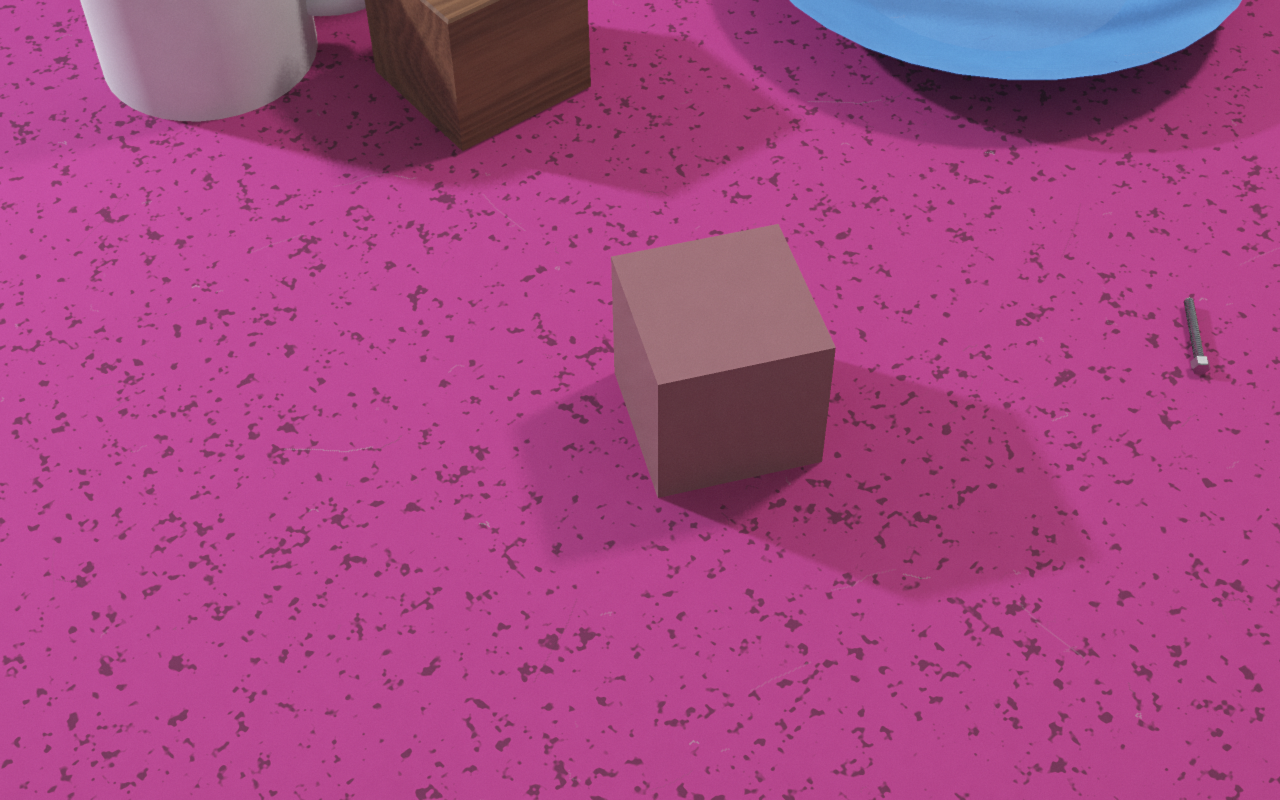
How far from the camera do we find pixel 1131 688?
0.421 m

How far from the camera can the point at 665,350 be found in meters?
0.432

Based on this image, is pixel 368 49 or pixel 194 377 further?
pixel 368 49

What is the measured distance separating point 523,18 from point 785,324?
156 millimetres

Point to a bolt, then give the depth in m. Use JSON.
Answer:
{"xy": [1195, 337], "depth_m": 0.492}

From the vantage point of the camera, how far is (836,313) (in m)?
0.504

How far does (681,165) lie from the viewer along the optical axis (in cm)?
54.7

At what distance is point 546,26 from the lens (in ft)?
1.771

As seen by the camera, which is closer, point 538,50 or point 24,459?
point 24,459

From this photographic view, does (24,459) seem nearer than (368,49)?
Yes

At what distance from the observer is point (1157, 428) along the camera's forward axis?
475 mm

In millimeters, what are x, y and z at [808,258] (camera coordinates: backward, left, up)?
(-519, -52, 43)

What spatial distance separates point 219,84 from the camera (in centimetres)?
55.3

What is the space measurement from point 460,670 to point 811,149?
220mm

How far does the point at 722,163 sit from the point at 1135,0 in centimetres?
16.6

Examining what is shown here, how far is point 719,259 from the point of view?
453mm

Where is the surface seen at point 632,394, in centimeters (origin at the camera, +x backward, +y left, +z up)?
(-46.6, 0.2, 0.2)
